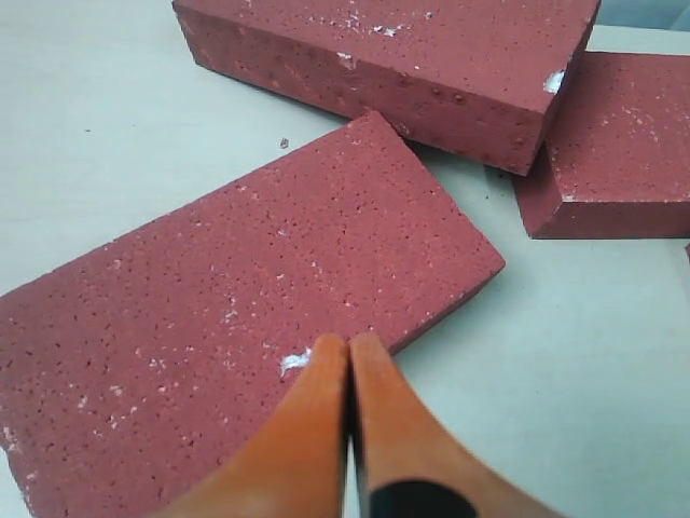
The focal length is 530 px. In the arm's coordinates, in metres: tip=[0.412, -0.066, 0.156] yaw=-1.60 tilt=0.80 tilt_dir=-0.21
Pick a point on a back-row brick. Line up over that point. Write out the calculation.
Back-row brick: pixel (625, 151)
Going straight down, the gripper lands at: (293, 426)
Gap right in the picture ~ 0.200 m
Gap up in the picture ~ 0.166 m
Picture right, in the arm's axes = (cos(yaw), sin(yaw)) = (cos(-1.60), sin(-1.60)) = (-0.029, -1.000)
Picture up, in the arm's axes = (-sin(yaw), cos(yaw)) = (1.000, -0.029)
Move = gap right * picture right + gap up * picture up = 0.200 * (-0.029, -1.000) + 0.166 * (1.000, -0.029) = (0.160, -0.205) m
Goal = tip + move = (0.412, -0.066) + (0.160, -0.205) = (0.572, -0.271) m
Distance to move = sqrt(0.160**2 + (-0.205)**2) = 0.260 m
Already lined up (within 0.02 m)? 0.260 >= 0.02, so no
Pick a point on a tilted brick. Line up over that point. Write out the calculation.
Tilted brick: pixel (410, 44)
Going straight down, the gripper lands at: (293, 426)
Gap right in the picture ~ 0.055 m
Gap up in the picture ~ 0.202 m
Picture right, in the arm's axes = (cos(yaw), sin(yaw)) = (cos(-1.60), sin(-1.60)) = (-0.029, -1.000)
Picture up, in the arm's axes = (-sin(yaw), cos(yaw)) = (1.000, -0.029)
Move = gap right * picture right + gap up * picture up = 0.055 * (-0.029, -1.000) + 0.202 * (1.000, -0.029) = (0.200, -0.061) m
Goal = tip + move = (0.412, -0.066) + (0.200, -0.061) = (0.612, -0.127) m
Distance to move = sqrt(0.200**2 + (-0.061)**2) = 0.209 m
Already lined up (within 0.02 m)? 0.209 >= 0.02, so no
